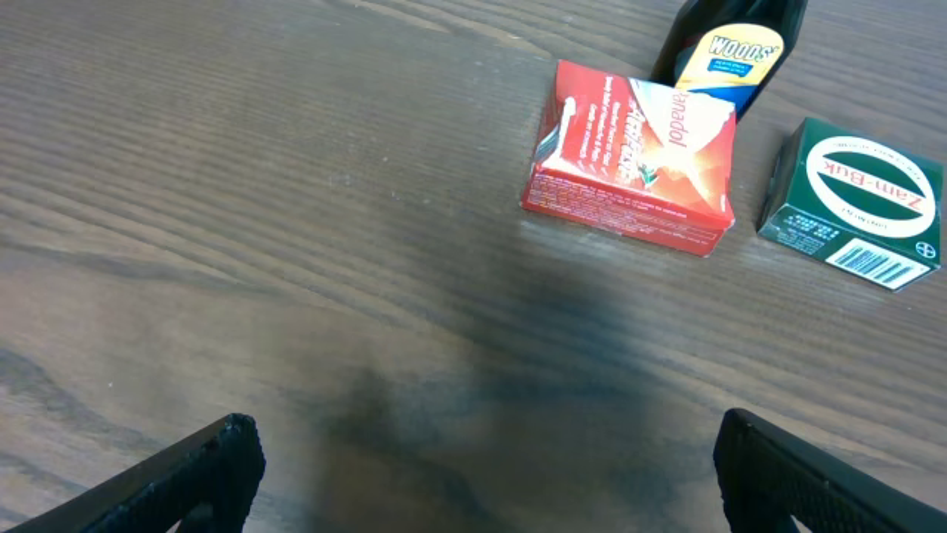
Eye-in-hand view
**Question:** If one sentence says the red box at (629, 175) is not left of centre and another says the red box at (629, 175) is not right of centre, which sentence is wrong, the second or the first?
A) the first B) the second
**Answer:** B

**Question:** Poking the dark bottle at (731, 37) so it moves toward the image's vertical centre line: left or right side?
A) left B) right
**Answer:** B

